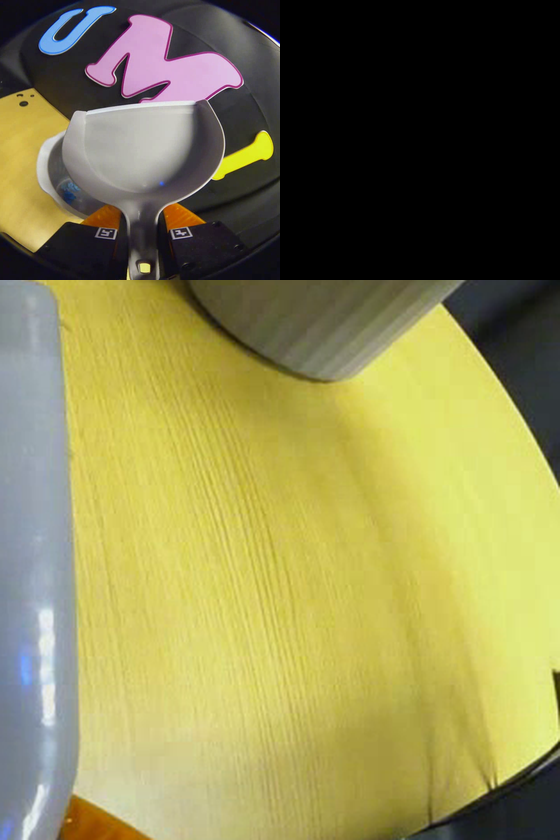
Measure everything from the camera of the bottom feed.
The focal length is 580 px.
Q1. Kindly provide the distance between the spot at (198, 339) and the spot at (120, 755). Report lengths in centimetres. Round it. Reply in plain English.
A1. They're about 30 centimetres apart.

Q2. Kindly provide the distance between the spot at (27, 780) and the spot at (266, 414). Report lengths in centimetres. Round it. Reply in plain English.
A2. They're about 32 centimetres apart.

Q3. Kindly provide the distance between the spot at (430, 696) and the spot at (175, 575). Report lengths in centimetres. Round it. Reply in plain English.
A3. They're about 20 centimetres apart.

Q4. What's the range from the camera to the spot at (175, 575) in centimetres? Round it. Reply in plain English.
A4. Close to 28 centimetres.

